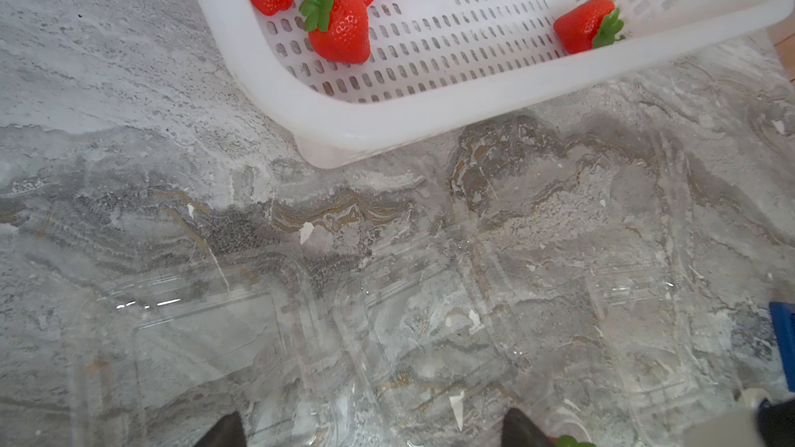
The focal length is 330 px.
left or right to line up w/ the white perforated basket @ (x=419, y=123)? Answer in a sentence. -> From the hand's current position, the white perforated basket @ (x=419, y=123) is to the right.
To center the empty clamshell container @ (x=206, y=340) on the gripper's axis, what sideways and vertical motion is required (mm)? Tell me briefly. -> You'd move 82 mm left and 27 mm down.
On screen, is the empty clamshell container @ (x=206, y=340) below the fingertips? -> No.
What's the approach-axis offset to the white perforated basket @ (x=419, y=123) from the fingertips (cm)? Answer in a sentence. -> Looking down the gripper's axis, the fingertips are behind the white perforated basket @ (x=419, y=123) by 5.0 cm.
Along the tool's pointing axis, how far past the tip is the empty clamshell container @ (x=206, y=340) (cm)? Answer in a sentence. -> The remaining forward travel before the fingers are even with the empty clamshell container @ (x=206, y=340) is 6.2 cm.
